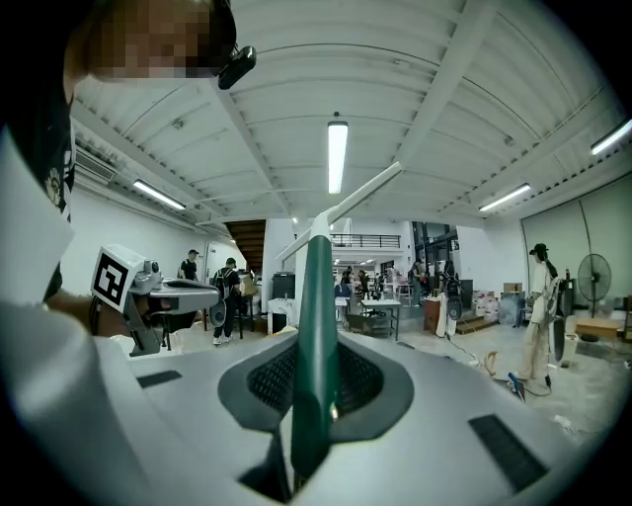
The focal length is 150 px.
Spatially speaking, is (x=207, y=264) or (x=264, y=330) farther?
(x=207, y=264)

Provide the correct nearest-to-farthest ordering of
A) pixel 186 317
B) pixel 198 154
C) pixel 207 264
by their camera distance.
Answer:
pixel 186 317, pixel 198 154, pixel 207 264

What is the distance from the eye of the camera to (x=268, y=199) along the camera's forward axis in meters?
3.08

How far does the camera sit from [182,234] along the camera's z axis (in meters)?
3.58

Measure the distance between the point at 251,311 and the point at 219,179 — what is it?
9.163ft

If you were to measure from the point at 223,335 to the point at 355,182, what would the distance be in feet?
11.96

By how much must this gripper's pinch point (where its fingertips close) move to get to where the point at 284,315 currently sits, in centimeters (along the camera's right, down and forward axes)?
(-63.2, 108.5, 260.5)

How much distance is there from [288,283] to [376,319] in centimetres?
207.8

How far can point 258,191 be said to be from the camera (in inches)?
94.01

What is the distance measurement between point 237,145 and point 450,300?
4472 millimetres

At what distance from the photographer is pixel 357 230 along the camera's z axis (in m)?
4.96

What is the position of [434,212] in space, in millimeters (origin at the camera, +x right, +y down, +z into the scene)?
(2891, -1086, 3106)

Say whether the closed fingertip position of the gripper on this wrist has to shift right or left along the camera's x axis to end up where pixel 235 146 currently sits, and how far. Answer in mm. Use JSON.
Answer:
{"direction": "left", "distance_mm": 1108}

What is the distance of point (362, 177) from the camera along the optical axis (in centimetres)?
229.4

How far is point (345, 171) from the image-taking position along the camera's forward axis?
217.6 centimetres

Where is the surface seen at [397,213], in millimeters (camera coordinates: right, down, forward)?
(1851, -992, 3181)

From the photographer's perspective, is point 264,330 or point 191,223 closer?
point 264,330

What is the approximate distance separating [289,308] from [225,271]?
1.29m

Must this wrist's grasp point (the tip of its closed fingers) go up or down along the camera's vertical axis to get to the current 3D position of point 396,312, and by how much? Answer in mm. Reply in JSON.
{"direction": "down", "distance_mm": 1357}

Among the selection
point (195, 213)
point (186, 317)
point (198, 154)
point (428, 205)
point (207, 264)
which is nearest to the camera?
point (186, 317)

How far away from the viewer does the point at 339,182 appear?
1951mm

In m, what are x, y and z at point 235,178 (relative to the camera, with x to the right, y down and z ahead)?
(-1.474, -1.390, 2.283)

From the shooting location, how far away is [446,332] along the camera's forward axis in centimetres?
230.5

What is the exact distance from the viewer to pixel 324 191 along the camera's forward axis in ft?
9.19

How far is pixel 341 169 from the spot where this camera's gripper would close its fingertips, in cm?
195.5

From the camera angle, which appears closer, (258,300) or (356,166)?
(356,166)

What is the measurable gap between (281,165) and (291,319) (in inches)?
105.78
